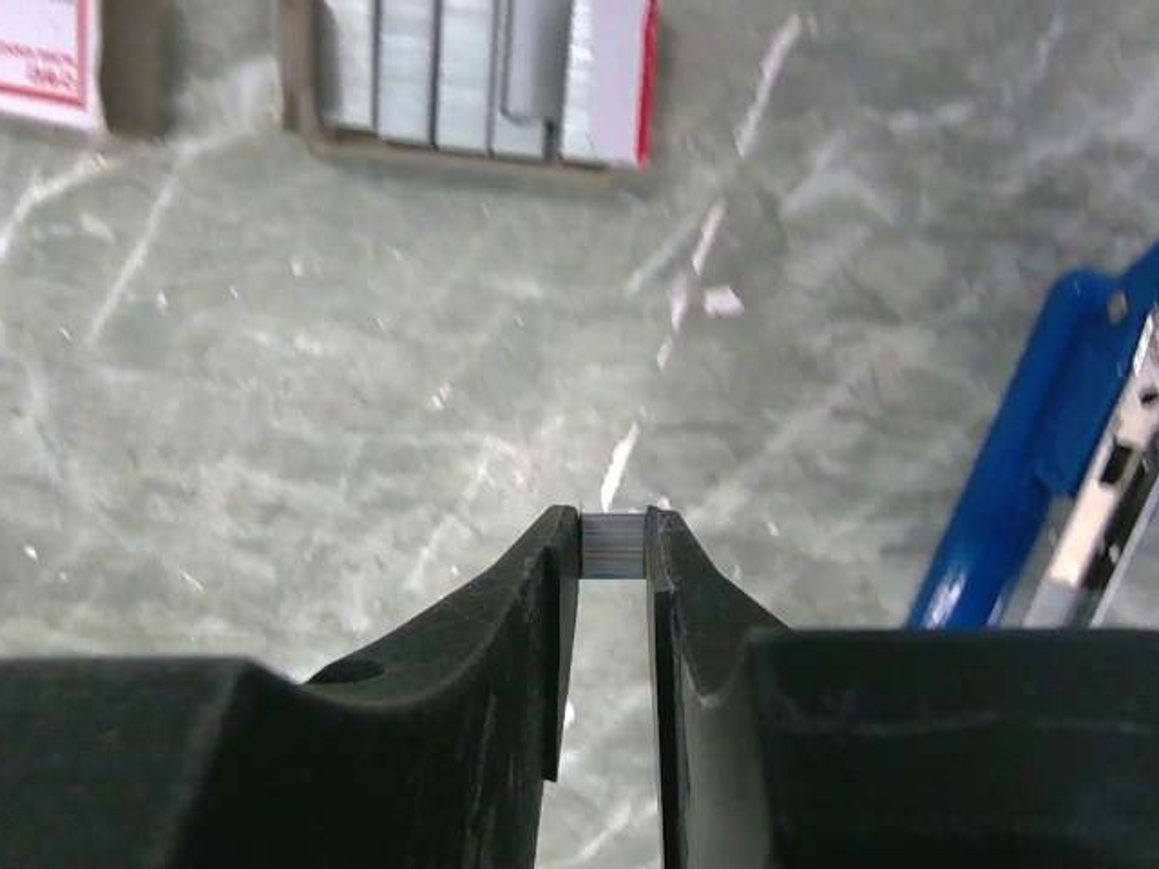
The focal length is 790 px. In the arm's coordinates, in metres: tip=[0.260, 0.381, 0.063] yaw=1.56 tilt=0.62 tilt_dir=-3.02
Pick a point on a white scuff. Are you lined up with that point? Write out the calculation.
White scuff: at (785, 37)
Going straight down, the gripper lands at: (619, 510)
Offset right in the picture ≈ 0.032 m
Offset up in the picture ≈ 0.096 m
Picture right, in the arm's axes = (cos(yaw), sin(yaw)) = (cos(1.56), sin(1.56)) = (0.011, 1.000)
Picture up, in the arm's axes = (-sin(yaw), cos(yaw)) = (-1.000, 0.011)
Move = offset right · picture right + offset up · picture up = 0.032 · (0.011, 1.000) + 0.096 · (-1.000, 0.011) = (-0.096, 0.033) m
Target = tip + move = (0.260, 0.381) + (-0.096, 0.033) = (0.164, 0.414) m
Length of the move = √((-0.096)² + 0.033²) = 0.102 m
Lined up (within 0.02 m)? 0.102 ≥ 0.02, so no
